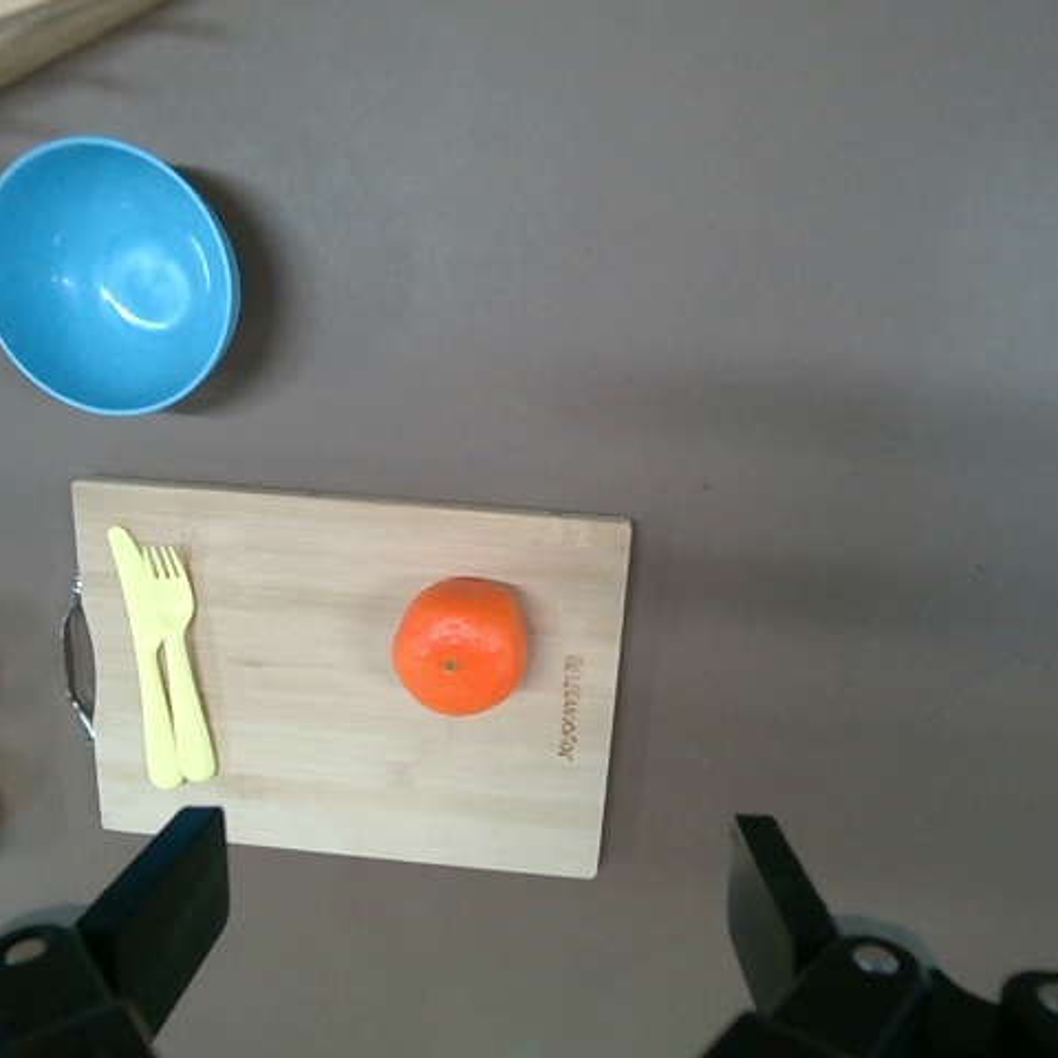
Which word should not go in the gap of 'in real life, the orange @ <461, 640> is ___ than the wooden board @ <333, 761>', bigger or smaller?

bigger

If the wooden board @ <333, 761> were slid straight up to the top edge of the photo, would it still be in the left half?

yes

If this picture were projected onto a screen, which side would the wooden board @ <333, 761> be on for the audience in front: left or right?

left

